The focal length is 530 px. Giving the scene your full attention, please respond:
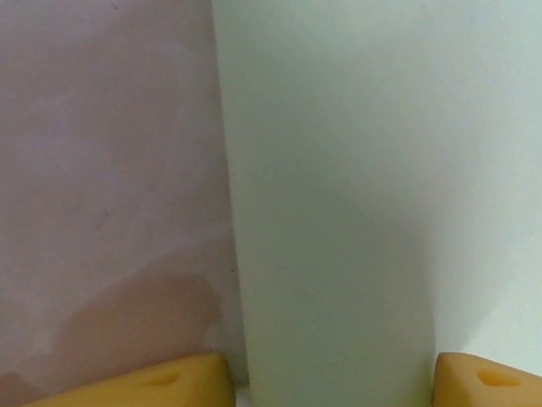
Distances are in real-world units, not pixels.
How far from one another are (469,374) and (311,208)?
0.117 ft

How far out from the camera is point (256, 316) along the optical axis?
0.090m

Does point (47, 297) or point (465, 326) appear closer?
point (47, 297)

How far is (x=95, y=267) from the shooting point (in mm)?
82

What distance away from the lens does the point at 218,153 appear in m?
0.084

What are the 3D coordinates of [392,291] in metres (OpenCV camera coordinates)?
(0.023, 0.016, 0.096)

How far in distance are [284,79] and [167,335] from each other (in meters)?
0.045

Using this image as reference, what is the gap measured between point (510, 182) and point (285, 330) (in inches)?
2.16

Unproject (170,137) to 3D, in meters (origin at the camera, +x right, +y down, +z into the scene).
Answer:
(-0.015, -0.010, 0.081)

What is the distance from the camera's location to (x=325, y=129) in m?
0.086

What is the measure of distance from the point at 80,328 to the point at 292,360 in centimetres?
3.4

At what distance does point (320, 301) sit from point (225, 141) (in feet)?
0.104

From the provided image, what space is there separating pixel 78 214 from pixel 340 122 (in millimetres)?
43

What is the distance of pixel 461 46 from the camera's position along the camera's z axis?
0.301 feet

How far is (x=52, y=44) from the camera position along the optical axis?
0.073 meters

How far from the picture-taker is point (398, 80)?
0.291 feet

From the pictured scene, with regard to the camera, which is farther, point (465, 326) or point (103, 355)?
point (465, 326)

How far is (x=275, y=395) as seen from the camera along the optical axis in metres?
0.094

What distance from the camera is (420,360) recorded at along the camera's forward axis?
3.99 inches

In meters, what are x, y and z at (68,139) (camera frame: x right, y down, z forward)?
(-0.028, -0.009, 0.077)
